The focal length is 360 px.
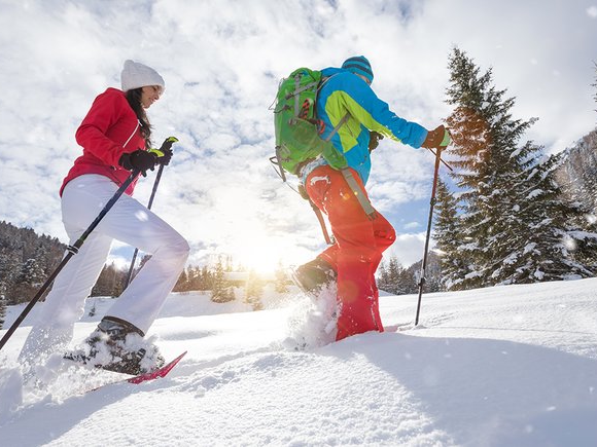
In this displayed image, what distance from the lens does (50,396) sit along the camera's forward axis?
1948 millimetres

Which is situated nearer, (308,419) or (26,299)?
(308,419)

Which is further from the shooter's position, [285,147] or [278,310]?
[278,310]

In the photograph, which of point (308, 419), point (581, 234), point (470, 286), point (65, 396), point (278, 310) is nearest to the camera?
point (308, 419)

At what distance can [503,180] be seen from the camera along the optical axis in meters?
14.2

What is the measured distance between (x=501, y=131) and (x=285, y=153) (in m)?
15.3

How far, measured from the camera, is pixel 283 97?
9.72 ft

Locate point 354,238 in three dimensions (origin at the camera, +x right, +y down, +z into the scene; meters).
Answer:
(0.42, 0.11, 2.63)

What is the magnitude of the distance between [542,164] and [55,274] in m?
16.2

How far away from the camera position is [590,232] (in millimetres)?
12965

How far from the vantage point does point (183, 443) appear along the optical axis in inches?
42.9

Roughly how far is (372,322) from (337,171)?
1.17 metres

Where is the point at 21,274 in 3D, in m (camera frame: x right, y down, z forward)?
(-51.85, 9.67, 71.34)

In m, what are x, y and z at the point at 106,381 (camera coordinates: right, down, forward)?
(-1.16, 0.97, 2.28)

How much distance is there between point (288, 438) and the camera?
1.01 meters

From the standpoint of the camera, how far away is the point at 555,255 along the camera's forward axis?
13020mm

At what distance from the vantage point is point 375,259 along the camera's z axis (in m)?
2.74

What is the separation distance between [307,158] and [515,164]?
14.5 meters

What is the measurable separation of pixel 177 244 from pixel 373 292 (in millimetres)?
1444

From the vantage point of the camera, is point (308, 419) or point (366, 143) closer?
point (308, 419)

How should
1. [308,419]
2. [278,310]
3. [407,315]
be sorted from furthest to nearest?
[278,310] → [407,315] → [308,419]

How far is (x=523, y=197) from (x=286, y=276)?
14.1m

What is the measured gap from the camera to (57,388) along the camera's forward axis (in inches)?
80.8
